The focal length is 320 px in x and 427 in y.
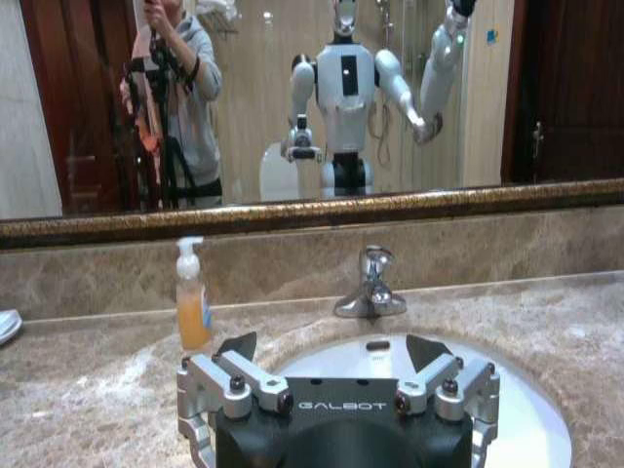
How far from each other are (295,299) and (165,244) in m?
0.24

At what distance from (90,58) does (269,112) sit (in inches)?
38.16

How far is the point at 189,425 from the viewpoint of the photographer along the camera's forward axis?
15.2 centimetres

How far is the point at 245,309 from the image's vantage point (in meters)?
0.58

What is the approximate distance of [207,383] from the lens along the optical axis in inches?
5.04

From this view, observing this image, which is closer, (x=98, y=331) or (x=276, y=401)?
(x=276, y=401)

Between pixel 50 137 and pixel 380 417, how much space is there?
4.771 feet

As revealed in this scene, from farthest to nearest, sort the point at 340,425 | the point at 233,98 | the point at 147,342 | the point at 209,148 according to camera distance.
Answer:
the point at 233,98
the point at 209,148
the point at 147,342
the point at 340,425

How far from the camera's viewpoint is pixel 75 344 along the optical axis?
21.10 inches

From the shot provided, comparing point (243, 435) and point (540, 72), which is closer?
point (243, 435)

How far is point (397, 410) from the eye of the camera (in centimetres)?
10.7

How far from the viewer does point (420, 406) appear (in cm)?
10.6

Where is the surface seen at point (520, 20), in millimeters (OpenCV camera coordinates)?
(973, -762, 1514)

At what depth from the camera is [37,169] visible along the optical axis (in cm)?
108.7

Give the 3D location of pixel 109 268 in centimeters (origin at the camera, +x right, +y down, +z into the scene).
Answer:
(-36.0, 4.4, 55.6)

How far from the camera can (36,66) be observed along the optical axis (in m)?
1.10

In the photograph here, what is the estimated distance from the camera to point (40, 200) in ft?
3.58

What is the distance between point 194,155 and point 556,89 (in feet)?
5.04

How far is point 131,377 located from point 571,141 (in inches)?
65.31

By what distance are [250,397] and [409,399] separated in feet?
0.18

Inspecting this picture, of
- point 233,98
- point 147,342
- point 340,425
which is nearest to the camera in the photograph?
point 340,425

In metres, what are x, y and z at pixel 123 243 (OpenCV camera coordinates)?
(-0.331, 0.011, 0.549)

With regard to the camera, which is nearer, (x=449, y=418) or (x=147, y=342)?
(x=449, y=418)
